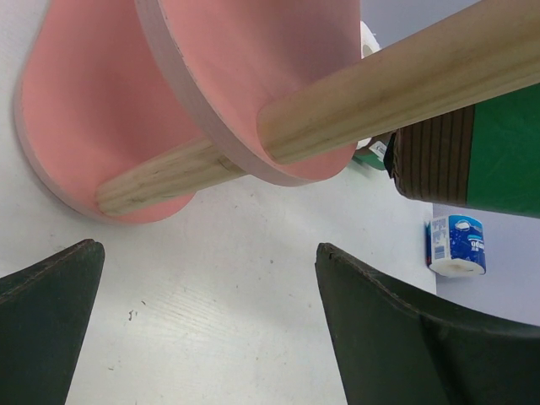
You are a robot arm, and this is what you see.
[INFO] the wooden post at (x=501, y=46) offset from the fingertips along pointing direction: 2.1 cm
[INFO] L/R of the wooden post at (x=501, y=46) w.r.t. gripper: Right
